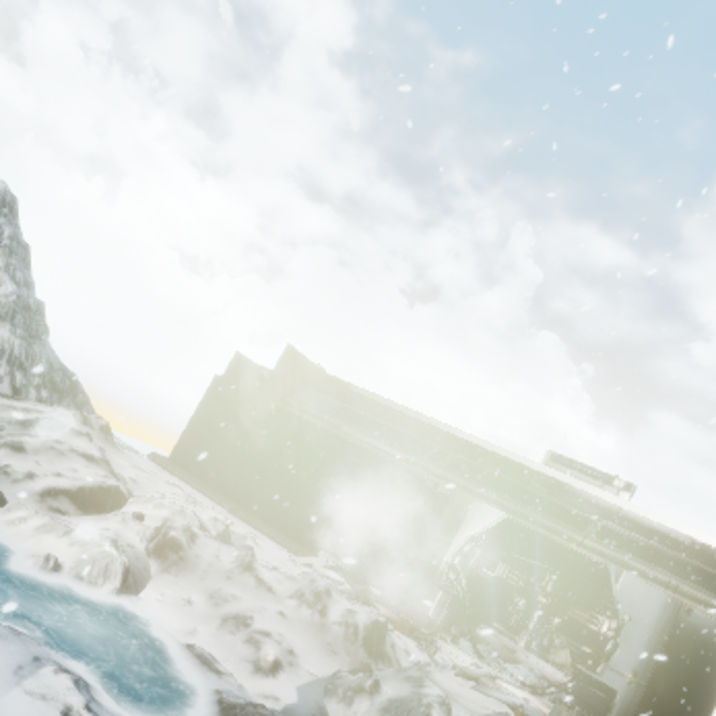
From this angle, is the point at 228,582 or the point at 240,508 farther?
the point at 240,508

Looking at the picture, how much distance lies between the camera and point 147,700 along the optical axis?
7.06m

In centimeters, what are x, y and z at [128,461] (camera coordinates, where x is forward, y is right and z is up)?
(1555, -546, -253)

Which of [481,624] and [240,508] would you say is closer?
[240,508]

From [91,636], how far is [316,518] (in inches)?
308

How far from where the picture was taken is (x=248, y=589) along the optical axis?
10.3 m

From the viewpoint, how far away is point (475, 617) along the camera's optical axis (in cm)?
1981

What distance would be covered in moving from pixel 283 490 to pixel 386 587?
363cm

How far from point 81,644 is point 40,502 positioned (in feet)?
11.5

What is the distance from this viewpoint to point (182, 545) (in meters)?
10.5

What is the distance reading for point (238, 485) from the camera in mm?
16933

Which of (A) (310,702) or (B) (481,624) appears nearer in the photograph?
(A) (310,702)

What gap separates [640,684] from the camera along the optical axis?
37.0 ft

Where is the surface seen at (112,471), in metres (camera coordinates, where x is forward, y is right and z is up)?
(12.76, -4.81, -2.28)

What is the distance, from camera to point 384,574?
14.4m

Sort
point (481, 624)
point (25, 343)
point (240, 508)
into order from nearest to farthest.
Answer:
point (240, 508) < point (25, 343) < point (481, 624)

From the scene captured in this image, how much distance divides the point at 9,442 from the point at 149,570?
4.06 metres

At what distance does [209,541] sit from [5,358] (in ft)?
27.7

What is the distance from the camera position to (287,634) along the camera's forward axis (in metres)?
9.55

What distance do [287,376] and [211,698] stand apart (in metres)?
13.6

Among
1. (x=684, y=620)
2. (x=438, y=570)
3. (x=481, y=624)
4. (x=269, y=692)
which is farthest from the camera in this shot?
(x=481, y=624)

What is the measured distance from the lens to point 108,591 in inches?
351

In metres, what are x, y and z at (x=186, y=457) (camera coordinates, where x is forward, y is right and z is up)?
(18.12, -4.76, -2.83)
